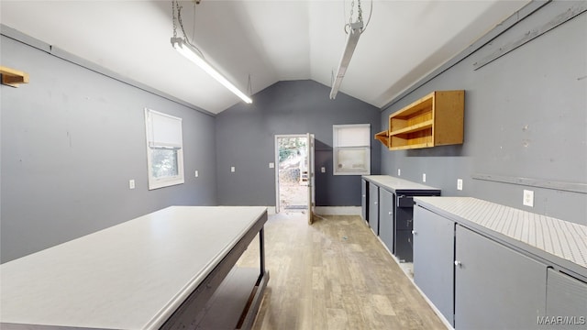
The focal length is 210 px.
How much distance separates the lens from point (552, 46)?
4.51 ft

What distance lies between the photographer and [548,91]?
140 cm

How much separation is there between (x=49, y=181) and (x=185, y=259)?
202 cm

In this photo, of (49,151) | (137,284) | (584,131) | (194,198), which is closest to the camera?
(137,284)

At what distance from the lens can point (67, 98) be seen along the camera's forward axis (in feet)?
7.15

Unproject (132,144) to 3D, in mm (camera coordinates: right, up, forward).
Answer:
(-2243, 288, 2965)

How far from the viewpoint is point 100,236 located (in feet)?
4.65

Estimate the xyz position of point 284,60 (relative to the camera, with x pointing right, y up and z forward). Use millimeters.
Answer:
(-169, 2016, 4121)

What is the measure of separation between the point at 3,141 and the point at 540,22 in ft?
13.4

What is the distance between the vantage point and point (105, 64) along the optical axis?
98.4 inches

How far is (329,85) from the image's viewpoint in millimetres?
5078

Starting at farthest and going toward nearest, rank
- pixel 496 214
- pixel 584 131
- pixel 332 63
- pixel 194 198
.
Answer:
pixel 194 198 > pixel 332 63 > pixel 496 214 > pixel 584 131

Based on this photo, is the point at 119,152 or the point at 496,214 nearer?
the point at 496,214

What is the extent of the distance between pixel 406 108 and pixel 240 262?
10.1 feet

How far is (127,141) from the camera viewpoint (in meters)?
2.88

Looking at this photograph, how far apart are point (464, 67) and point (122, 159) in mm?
4192

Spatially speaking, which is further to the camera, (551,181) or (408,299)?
(408,299)

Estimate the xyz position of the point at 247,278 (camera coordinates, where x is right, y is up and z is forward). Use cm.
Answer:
(-50, -121, 228)

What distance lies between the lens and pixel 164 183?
362 cm

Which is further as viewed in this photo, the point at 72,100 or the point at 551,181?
the point at 72,100

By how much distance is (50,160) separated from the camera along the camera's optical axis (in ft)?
6.64

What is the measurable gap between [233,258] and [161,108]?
3.30 m

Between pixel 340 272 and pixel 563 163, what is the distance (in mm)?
2171
